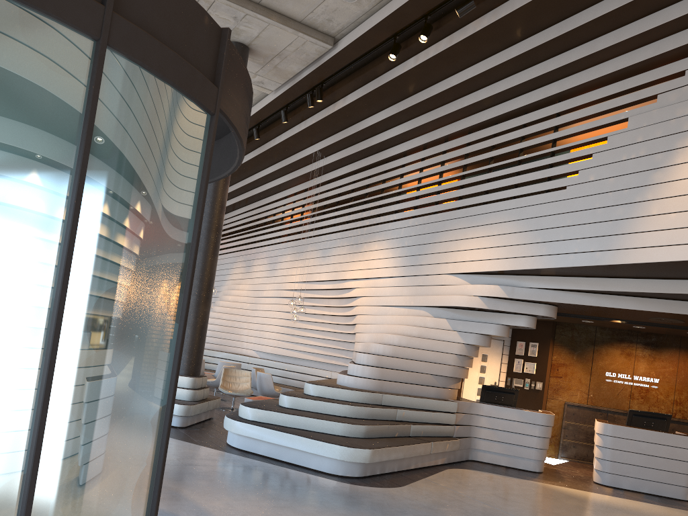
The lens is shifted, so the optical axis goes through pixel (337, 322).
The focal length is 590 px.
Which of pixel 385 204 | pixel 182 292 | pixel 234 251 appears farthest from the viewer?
pixel 234 251

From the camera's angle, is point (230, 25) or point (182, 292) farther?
point (230, 25)

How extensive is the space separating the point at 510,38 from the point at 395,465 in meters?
5.72

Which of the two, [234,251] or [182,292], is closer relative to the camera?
[182,292]

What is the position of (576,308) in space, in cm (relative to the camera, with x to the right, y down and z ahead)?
(354, -20, 875)

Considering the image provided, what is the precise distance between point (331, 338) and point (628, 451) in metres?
6.65

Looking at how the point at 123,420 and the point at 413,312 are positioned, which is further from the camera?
the point at 413,312

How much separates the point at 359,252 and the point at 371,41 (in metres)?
4.27

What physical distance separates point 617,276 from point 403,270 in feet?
12.4

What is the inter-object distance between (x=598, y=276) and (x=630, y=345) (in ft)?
11.9

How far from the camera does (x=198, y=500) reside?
16.6 ft

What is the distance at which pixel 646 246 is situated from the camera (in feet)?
21.7

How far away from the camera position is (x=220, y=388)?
36.5ft

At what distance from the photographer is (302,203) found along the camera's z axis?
582 inches

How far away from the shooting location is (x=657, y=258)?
6493mm

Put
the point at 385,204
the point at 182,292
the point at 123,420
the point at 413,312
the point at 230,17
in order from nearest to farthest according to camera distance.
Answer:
the point at 123,420, the point at 182,292, the point at 230,17, the point at 413,312, the point at 385,204

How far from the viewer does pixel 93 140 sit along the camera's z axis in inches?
80.6

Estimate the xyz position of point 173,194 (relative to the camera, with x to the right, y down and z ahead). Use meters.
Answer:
(-0.66, -0.52, 2.39)

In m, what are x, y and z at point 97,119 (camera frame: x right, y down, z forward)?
(-0.83, -0.70, 2.05)

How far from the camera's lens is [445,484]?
23.6 feet

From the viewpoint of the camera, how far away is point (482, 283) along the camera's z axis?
355 inches

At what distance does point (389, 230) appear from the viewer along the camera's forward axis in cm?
1109

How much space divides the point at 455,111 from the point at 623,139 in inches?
118
